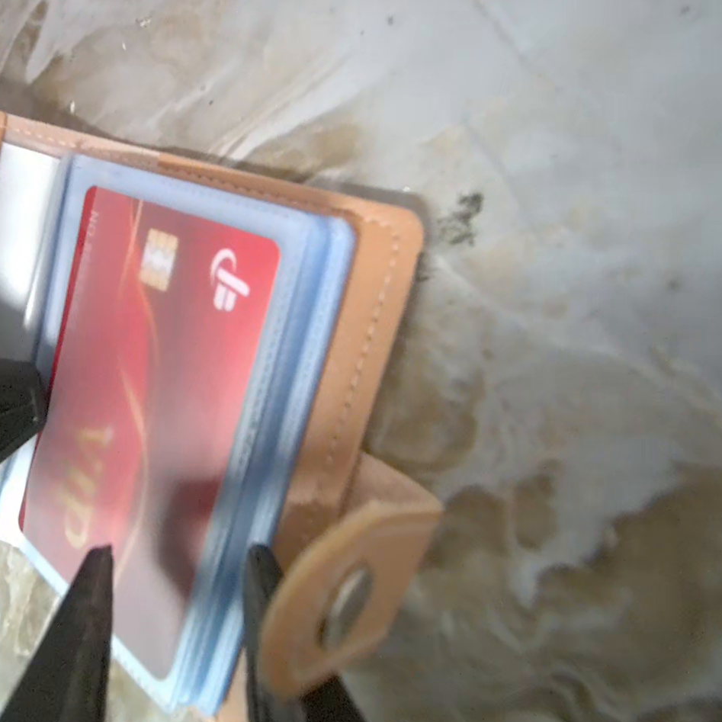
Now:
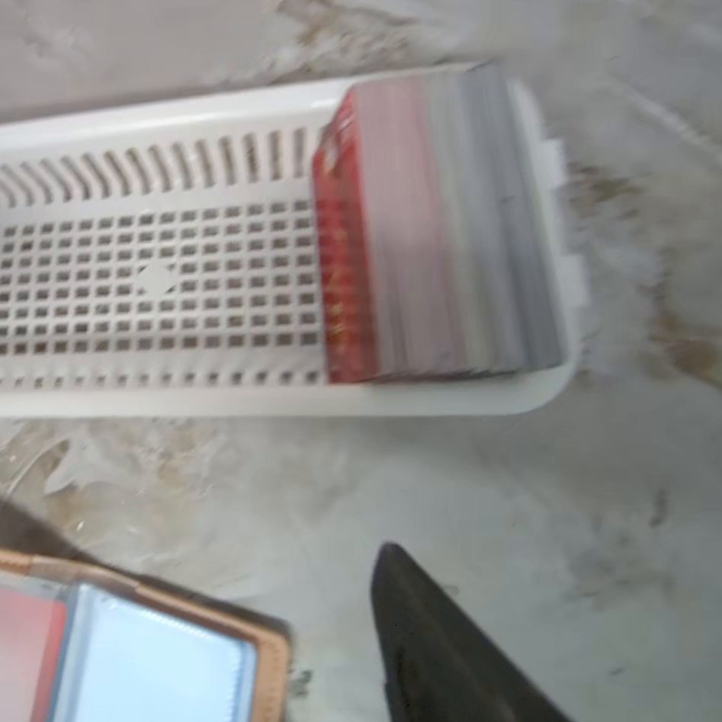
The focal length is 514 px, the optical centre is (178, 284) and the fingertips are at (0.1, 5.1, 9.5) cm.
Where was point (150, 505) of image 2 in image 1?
[162, 32]
